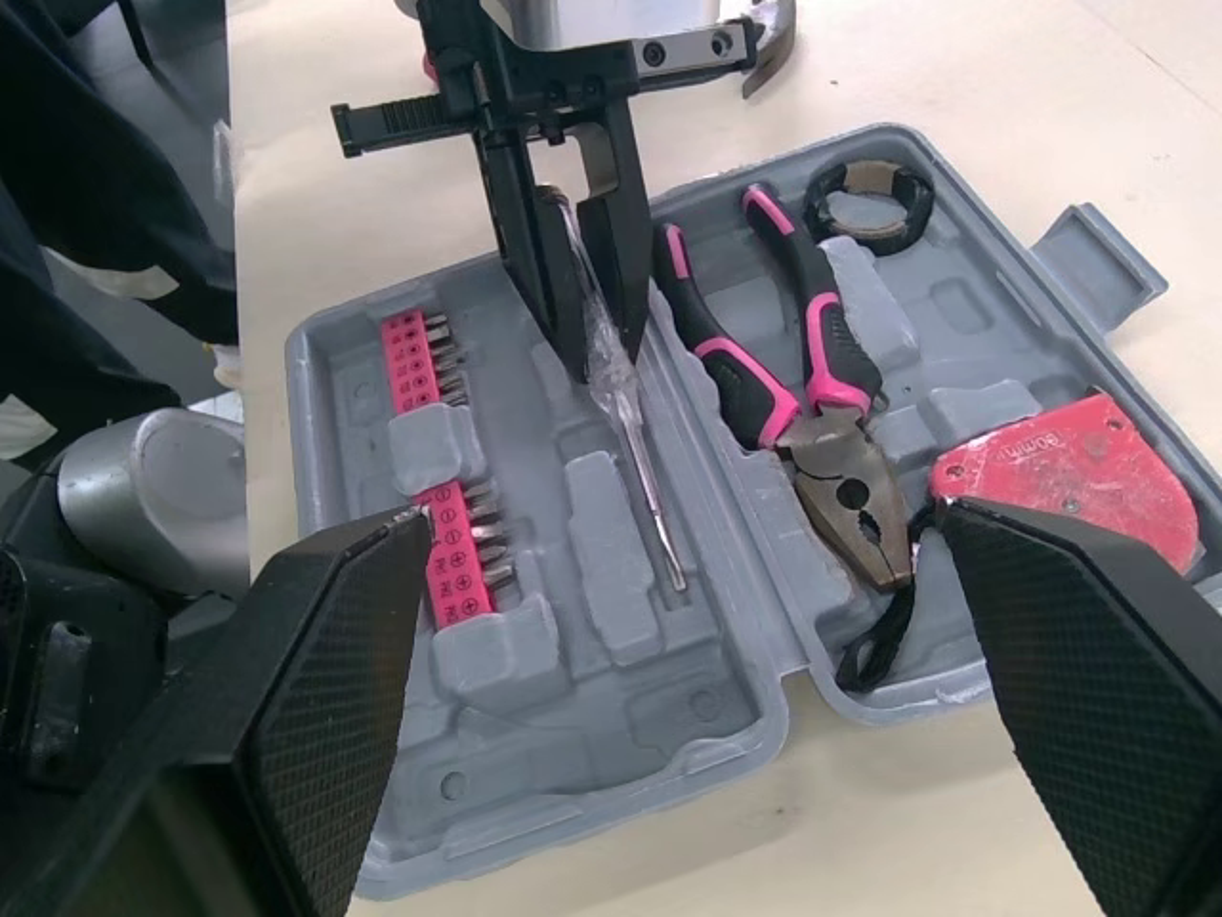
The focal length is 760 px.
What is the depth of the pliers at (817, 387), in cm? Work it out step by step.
True size: about 4.7 cm
Opposite edges: (730, 428), (871, 363)
Size in the image = sqrt((871 - 730)^2 + (428 - 363)^2) = 155 px
Depth = focal length * true size / size in the image = 760 * 4.7 / 155 = 23.0 cm
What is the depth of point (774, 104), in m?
0.34
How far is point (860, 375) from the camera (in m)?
0.23
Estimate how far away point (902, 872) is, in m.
0.18
